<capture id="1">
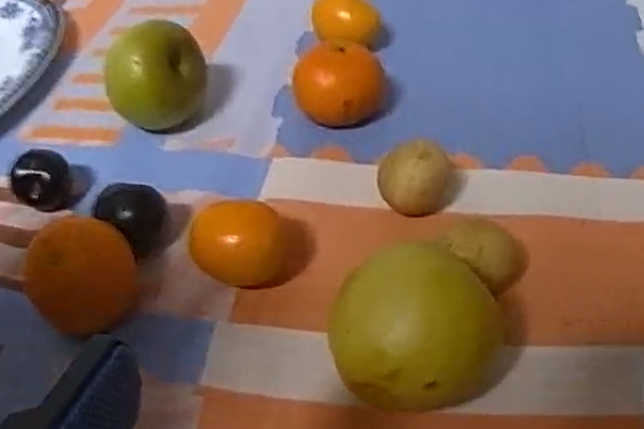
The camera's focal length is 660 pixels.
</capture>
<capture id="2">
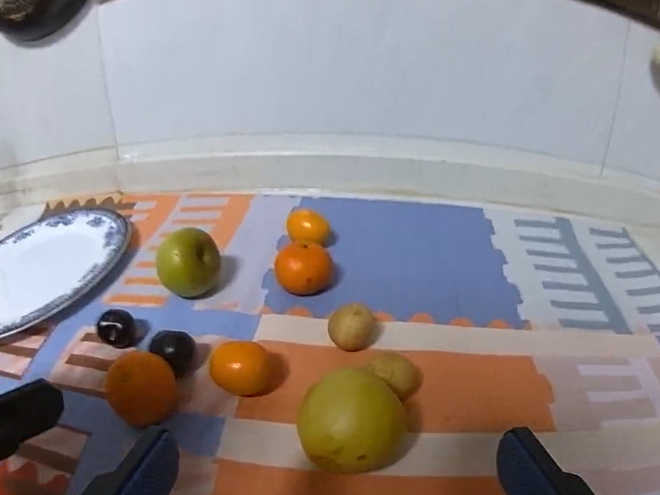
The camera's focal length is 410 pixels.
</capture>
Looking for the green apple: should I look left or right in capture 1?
Left
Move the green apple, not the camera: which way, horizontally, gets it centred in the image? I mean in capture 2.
Right
